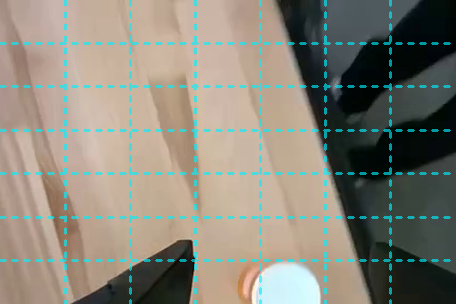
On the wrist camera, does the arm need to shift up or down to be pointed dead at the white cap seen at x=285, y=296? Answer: down
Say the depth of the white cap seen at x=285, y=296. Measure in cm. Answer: approx. 23.5 centimetres
